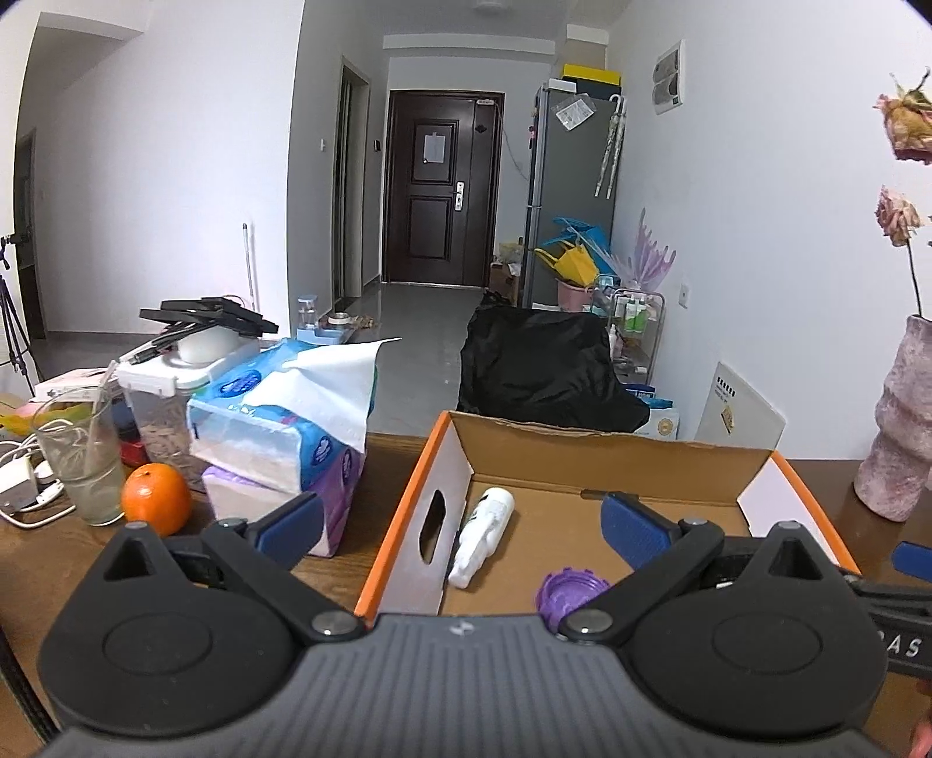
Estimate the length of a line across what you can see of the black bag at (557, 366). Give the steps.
Physical size ≈ 49.7 cm
Edge pixels: (462, 350), (616, 377)
Size in the image = √((616 − 462)² + (377 − 350)²) = 156 px
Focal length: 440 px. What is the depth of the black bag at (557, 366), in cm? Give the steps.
Depth = focal length × physical size ÷ size in the image = 440 × 49.7 ÷ 156 = 140.2 cm
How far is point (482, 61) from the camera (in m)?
3.489
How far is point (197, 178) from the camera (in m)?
2.083
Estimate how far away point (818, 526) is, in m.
0.249
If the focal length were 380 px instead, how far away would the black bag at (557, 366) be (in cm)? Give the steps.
Depth = focal length × physical size ÷ size in the image = 380 × 49.7 ÷ 156 = 121.1 cm
